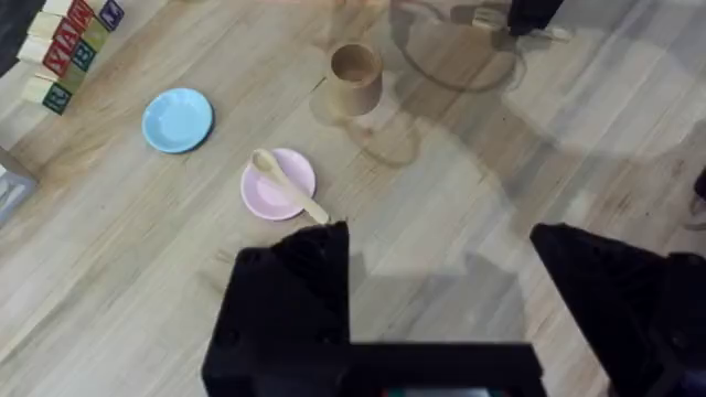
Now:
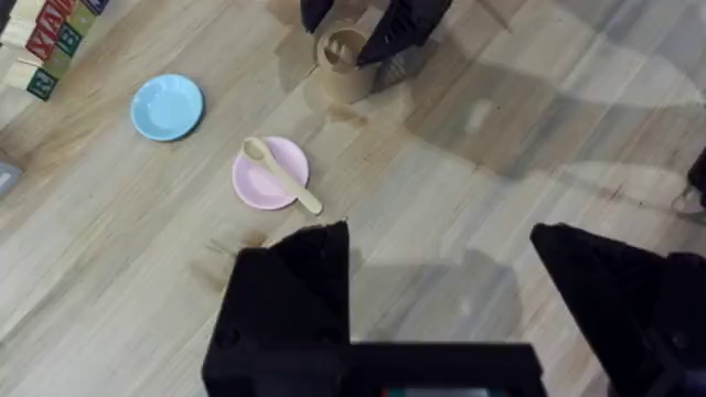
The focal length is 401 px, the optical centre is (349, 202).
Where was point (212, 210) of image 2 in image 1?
[220, 220]
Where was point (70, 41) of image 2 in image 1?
[84, 56]
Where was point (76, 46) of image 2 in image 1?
[90, 62]
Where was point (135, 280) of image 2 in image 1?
[144, 290]
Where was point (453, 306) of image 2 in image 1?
[460, 316]
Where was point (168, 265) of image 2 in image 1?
[177, 275]
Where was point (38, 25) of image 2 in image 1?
[54, 42]
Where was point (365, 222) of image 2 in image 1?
[371, 232]
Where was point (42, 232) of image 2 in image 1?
[55, 242]
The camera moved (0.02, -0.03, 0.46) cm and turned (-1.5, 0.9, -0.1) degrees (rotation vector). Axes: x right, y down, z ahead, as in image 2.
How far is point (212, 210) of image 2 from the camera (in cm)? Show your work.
Match in image 1: (220, 220)
Lens distortion: small
Without the rotation = (220, 220) rotated by (1.5, -0.9, 0.1) degrees = (213, 209)
Shift in x = 213 - 212 = 1 px, too small to triangulate
Estimated depth: about 42.1 cm
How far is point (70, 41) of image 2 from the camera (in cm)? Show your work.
Match in image 1: (84, 56)
Lens distortion: small
Without the rotation = (84, 56) rotated by (1.5, -0.9, 0.1) degrees = (72, 42)
Shift in x = 72 - 70 = 2 px, too small to triangulate
Estimated depth: about 46.3 cm
